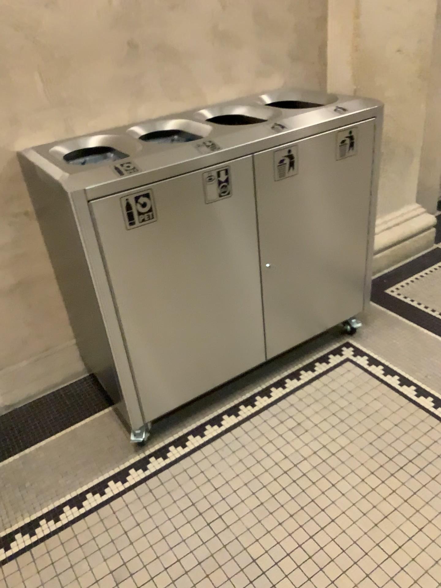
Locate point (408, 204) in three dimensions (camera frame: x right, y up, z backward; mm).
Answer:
(1043, 489, -2740)

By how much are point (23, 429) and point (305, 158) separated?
59.3 inches

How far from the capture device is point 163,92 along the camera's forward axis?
192cm

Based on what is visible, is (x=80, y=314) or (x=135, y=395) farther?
(x=80, y=314)

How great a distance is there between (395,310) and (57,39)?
1.85 metres

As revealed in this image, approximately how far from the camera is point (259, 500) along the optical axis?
1.59 m

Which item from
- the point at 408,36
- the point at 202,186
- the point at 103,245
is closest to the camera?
the point at 103,245

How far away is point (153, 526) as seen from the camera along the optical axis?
1.55 m

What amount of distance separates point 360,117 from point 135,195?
0.99 meters

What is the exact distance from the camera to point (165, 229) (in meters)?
1.49

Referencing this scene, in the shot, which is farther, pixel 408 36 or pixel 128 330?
pixel 408 36

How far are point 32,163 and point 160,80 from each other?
2.22ft

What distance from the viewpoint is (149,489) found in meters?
1.67

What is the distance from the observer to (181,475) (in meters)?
1.71

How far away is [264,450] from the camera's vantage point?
177 centimetres

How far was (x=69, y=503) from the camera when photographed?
65.0 inches

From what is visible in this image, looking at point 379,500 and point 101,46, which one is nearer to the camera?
point 379,500

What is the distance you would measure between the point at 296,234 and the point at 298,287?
235 mm

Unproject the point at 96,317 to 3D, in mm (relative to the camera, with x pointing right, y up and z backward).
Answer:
(-537, -106, -2117)

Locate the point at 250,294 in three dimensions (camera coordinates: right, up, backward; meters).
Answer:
(0.11, -0.01, -1.80)

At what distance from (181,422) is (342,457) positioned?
612 mm

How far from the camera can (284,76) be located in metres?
2.21

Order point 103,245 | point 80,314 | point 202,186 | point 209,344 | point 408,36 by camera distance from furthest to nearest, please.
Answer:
point 408,36
point 80,314
point 209,344
point 202,186
point 103,245
